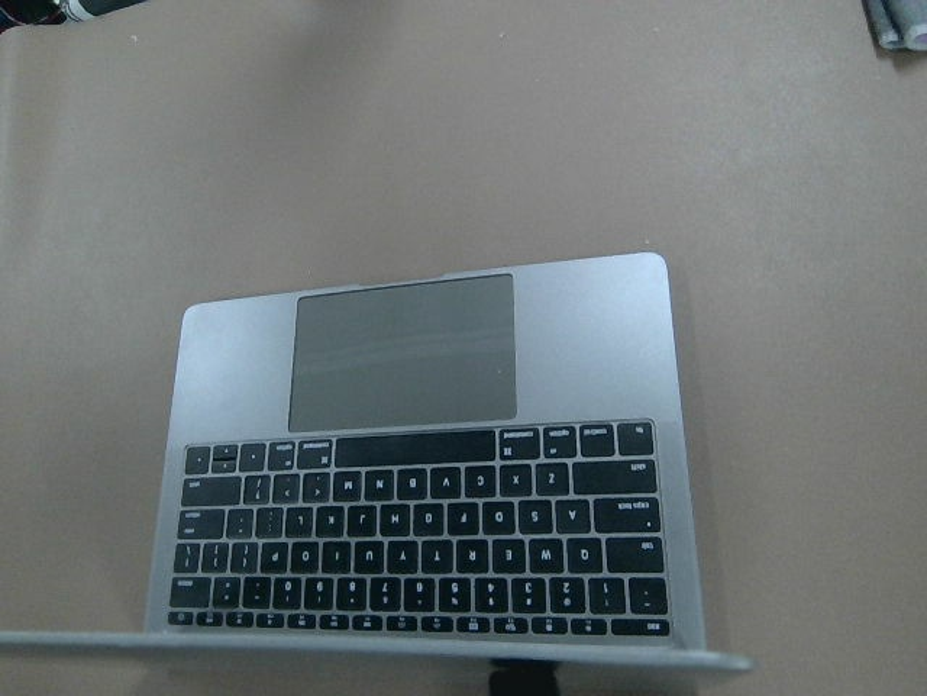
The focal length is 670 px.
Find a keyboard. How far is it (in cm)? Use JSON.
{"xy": [513, 532], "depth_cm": 34.1}
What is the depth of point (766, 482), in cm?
32.5
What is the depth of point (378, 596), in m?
0.350
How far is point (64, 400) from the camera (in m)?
0.455
